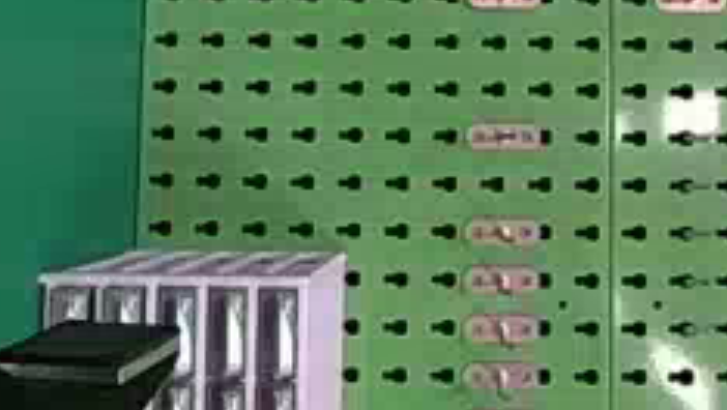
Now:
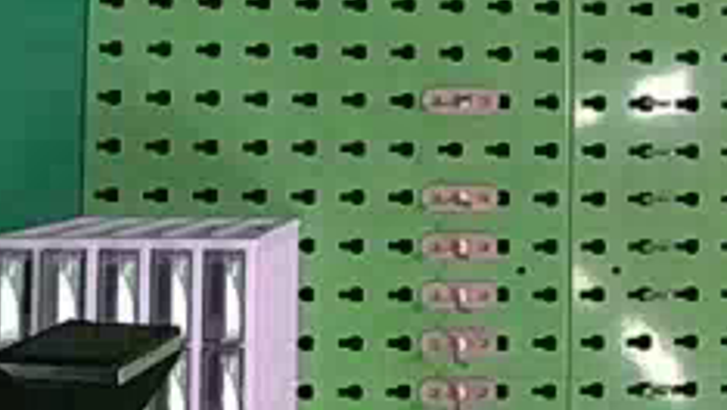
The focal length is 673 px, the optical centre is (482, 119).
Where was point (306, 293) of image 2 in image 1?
[351, 325]
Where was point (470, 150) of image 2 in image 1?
[512, 185]
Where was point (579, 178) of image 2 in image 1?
[619, 213]
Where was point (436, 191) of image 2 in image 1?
[478, 225]
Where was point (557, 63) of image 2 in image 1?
[597, 99]
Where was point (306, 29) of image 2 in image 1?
[352, 66]
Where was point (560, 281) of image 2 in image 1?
[602, 315]
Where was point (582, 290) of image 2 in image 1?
[623, 324]
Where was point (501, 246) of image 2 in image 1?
[543, 280]
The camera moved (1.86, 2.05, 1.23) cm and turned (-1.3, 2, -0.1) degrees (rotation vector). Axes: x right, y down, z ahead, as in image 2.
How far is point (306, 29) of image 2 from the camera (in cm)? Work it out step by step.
Match in image 1: (352, 66)
Lens distortion: small
Corrected for the turn = (352, 66) rotated by (1.3, -2, 0.1) degrees = (327, 50)
Parallax in x = 327 - 306 = 21 px
Pixels from centre = 327 - 482 = -155 px
Depth = (focal length * move right - pixels from centre * move ahead) / parallax = (673 * 1.86 - (-155) * 1.23) / 21 = (1251.78 - (-190.65)) / 21 = 1442.43 / 21 = 68.7 cm
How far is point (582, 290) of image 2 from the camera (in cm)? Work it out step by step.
Match in image 1: (623, 324)
Lens distortion: small
Corrected for the turn = (623, 324) rotated by (1.3, -2, 0.1) degrees = (597, 306)
Parallax in y = 306 - 290 = 16 px
Pixels from centre = 306 - 119 = 187 px
Depth = (focal length * move down - pixels from centre * move ahead) / parallax = (673 * 2.05 - 187 * 1.23) / 16 = (1379.65 - 230.01) / 16 = 1149.64 / 16 = 71.9 cm
